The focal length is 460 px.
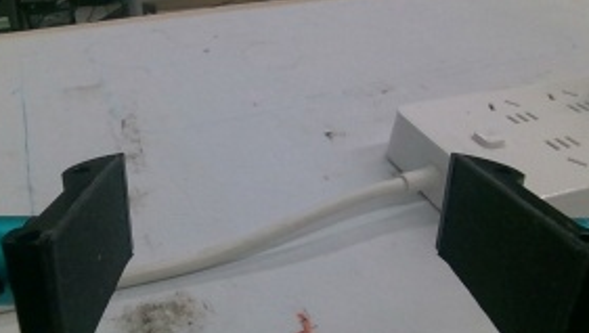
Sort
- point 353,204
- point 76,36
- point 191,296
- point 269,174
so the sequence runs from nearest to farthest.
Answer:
point 191,296 < point 353,204 < point 269,174 < point 76,36

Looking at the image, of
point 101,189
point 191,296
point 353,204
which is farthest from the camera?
point 353,204

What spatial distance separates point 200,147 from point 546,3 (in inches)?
18.14

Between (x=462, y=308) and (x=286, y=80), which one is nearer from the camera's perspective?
(x=462, y=308)

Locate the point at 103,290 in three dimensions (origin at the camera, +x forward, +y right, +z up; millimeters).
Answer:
(84, -37, -24)

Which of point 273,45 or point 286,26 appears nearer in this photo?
point 273,45

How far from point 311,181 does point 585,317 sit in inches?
6.89

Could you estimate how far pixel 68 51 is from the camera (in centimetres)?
36.4

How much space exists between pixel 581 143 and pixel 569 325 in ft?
0.624

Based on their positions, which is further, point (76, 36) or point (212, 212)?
point (76, 36)

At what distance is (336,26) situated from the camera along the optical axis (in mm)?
442

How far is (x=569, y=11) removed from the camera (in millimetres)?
515

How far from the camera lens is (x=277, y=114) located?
30.0 cm

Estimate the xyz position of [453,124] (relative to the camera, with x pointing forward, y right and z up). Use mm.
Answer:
(241, 80, 21)

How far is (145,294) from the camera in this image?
0.176 metres

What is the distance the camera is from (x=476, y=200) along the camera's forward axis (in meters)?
0.098

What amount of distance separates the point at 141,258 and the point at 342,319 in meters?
0.088

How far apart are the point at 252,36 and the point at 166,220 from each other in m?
0.245

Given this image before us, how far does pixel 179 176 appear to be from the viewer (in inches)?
9.39

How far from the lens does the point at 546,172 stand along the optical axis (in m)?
0.213

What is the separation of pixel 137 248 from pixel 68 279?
13.2 centimetres

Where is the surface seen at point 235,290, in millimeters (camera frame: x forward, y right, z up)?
(182, -24, -50)

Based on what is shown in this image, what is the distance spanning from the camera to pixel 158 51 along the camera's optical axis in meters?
0.373
